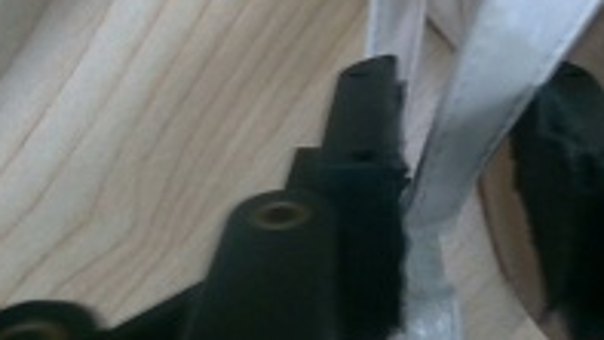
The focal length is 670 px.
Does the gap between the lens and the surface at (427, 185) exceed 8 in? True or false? false
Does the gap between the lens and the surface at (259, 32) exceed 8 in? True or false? false
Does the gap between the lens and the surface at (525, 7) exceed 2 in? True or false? true
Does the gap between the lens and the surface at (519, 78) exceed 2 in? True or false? true
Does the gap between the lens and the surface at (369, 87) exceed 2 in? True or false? true
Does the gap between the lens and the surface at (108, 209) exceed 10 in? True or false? false
